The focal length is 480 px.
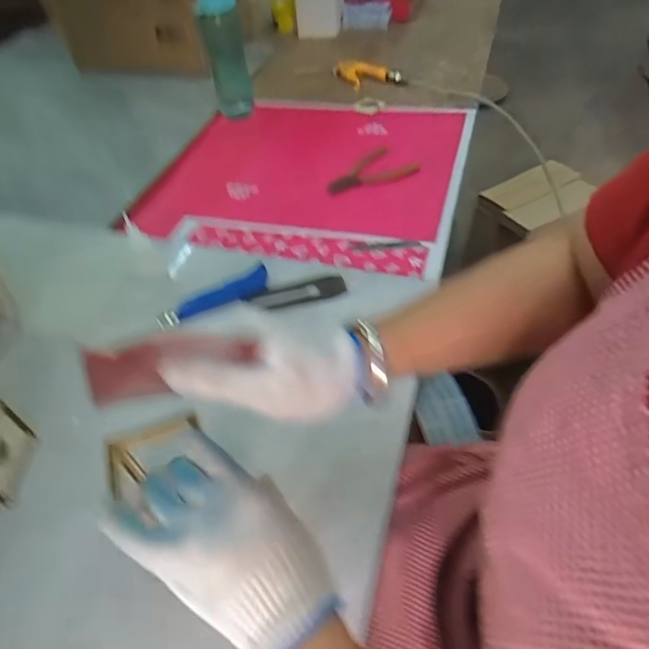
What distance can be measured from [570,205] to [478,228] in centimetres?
23.5

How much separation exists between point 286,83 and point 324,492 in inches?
38.99

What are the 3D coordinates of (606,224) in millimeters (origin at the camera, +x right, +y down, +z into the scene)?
(177, -62, 307)

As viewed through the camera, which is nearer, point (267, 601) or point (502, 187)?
point (267, 601)

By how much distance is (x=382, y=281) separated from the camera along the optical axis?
2.045 ft

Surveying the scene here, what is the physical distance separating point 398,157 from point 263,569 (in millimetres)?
771

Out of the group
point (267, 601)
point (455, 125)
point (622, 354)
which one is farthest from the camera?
point (455, 125)

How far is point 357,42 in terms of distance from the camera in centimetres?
123.5

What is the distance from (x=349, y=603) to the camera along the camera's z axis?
374 mm

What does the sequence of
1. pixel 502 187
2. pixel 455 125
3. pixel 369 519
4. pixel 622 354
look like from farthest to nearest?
pixel 502 187 > pixel 455 125 > pixel 369 519 > pixel 622 354

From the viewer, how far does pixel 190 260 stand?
2.144ft

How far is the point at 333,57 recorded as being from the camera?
120.9 cm

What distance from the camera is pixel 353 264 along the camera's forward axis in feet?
2.160

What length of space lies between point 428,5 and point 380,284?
112.8 cm

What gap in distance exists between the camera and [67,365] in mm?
580

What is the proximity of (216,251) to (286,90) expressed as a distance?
0.643m

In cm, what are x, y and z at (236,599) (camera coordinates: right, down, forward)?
(-5.5, 17.0, 29.1)

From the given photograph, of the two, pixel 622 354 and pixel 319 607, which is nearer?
pixel 622 354

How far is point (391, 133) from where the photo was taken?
923 millimetres

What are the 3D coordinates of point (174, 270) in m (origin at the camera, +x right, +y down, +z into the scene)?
(-0.204, -0.073, 0.644)

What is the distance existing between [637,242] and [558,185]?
120.0cm

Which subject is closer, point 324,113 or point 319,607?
point 319,607

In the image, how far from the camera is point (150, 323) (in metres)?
0.603
